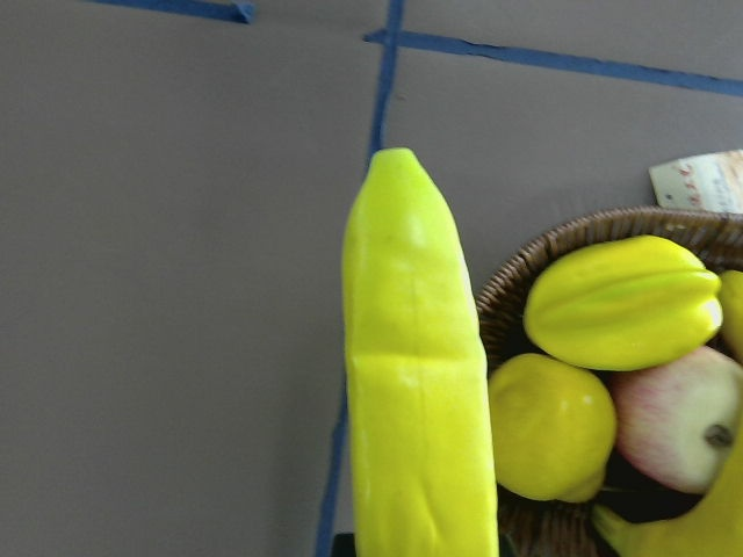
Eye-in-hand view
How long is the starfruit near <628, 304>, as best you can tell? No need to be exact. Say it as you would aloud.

Ten centimetres

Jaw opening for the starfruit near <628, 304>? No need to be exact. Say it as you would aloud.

Seven centimetres

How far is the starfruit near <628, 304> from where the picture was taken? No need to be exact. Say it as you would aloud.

Twenty-eight centimetres

